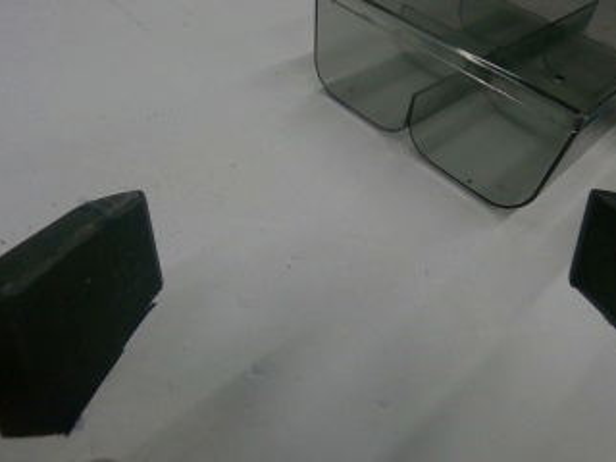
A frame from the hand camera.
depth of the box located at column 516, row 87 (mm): 120
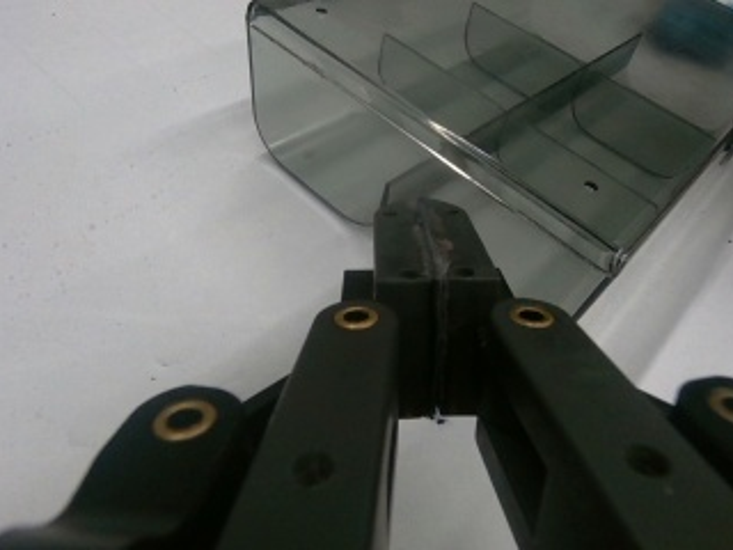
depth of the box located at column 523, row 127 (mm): 187
